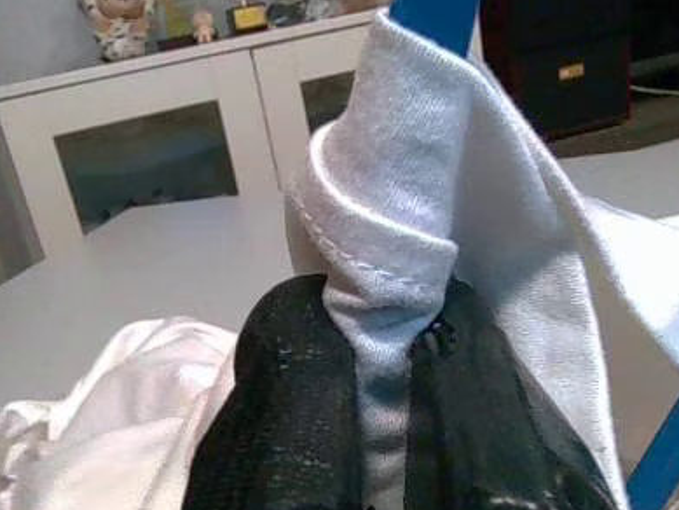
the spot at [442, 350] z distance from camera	8 cm
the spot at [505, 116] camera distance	7 cm
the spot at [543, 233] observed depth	8 cm
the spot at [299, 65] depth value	106 cm
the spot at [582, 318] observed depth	9 cm
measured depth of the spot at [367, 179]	8 cm
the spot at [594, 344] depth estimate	9 cm
